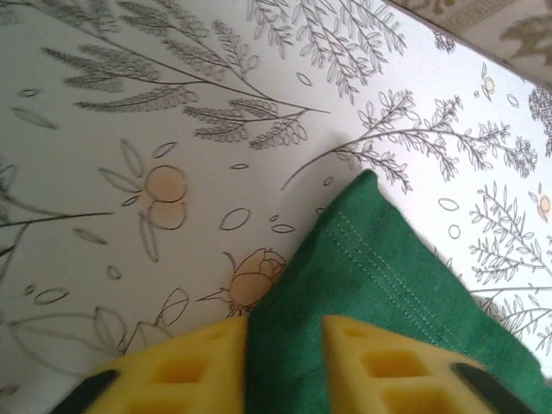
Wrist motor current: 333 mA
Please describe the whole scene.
A piece of green fabric with stitching along its edge lies on a pale surface printed with leafy branches and small orange fruit or flower shapes. Two yellow gripper fingers with dark tips reach in from the bottom of the view. A strip of beige patterned material shows in the top right corner.
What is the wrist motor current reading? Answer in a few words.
333 mA
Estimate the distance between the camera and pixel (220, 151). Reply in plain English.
Its depth is about 9.7 cm.
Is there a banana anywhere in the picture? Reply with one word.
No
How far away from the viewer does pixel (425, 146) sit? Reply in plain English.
The camera is 12.9 cm from pixel (425, 146).
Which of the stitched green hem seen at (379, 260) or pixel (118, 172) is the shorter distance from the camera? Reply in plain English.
I'd say pixel (118, 172).
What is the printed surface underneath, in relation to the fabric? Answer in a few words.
It is under the green cloth.
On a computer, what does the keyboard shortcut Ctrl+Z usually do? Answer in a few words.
Undoes the last action
